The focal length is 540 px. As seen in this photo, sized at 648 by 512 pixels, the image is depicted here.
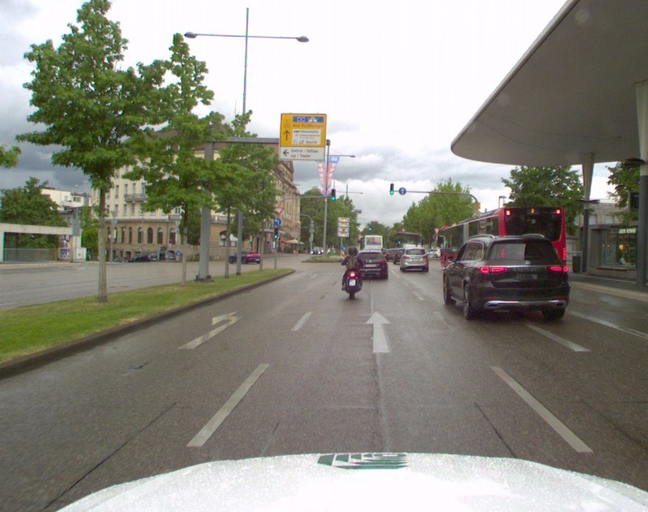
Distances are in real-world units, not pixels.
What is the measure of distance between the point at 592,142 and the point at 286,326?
2384cm

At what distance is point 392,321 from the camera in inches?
451

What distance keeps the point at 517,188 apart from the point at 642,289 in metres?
40.0

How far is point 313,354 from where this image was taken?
320 inches

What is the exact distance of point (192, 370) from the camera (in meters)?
7.06

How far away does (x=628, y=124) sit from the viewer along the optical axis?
2387 cm

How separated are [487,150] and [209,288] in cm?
2022

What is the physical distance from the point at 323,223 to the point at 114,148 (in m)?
51.2

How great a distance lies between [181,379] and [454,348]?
13.2 ft

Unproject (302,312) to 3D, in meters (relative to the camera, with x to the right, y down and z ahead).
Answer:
(-0.47, 1.35, 13.17)

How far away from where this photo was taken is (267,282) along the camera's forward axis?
2424 cm

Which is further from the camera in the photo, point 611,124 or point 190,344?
point 611,124

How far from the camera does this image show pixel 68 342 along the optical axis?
27.9 ft

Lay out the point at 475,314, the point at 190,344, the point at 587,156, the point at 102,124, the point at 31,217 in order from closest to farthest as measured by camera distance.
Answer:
1. the point at 190,344
2. the point at 475,314
3. the point at 102,124
4. the point at 587,156
5. the point at 31,217

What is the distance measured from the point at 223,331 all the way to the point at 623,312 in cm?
892

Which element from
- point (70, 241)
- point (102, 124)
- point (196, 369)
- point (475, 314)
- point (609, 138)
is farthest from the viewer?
point (70, 241)

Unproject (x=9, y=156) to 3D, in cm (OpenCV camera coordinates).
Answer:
(-491, -154, 882)

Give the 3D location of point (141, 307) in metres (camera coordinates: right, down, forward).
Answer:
(-4.30, 1.20, 13.23)

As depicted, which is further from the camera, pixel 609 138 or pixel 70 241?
pixel 70 241

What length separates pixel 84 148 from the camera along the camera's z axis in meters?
14.4

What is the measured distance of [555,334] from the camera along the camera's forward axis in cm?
932

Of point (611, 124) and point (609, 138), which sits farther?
point (609, 138)

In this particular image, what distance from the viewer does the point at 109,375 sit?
22.5 feet
